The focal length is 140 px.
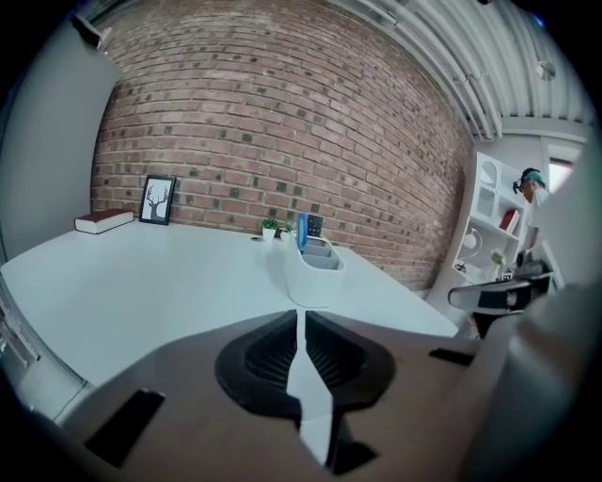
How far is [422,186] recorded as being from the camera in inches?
33.90

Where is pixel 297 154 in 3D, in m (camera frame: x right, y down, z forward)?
(-0.015, -0.388, 0.582)

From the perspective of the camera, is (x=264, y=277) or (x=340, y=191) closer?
(x=264, y=277)

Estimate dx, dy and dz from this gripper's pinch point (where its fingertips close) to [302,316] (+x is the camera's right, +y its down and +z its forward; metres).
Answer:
(-0.005, 0.080, 0.122)

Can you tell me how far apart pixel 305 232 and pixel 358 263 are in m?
0.393

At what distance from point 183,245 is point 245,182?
0.353 metres

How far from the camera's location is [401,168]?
2.475 ft

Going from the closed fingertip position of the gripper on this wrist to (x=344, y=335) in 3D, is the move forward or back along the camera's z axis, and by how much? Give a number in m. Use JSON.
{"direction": "back", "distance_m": 0.046}

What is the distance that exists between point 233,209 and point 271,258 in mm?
317

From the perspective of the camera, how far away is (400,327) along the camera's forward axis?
0.239 metres

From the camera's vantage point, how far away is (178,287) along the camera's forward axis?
21.5 centimetres

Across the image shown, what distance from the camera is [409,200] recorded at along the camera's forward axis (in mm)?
855

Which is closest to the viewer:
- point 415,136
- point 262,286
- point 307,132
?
point 262,286

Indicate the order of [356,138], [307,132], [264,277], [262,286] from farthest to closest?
[356,138] > [307,132] > [264,277] > [262,286]

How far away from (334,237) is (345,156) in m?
0.430

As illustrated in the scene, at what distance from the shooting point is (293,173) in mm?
605

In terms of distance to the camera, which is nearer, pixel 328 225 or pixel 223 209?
pixel 223 209

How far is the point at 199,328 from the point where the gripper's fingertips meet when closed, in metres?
0.178

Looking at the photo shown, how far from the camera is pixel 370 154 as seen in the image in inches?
26.44

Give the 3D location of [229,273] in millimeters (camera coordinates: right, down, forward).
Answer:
(-166, 76, 308)

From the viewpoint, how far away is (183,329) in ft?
0.484

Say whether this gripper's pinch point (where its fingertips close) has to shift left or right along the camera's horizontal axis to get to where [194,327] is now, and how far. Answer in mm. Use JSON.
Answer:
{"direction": "left", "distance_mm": 163}

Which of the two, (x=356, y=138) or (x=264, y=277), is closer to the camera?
(x=264, y=277)

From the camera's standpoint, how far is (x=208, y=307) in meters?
0.201

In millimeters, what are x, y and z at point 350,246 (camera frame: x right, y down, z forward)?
(293, 31, 816)

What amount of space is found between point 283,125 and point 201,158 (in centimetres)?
38.0
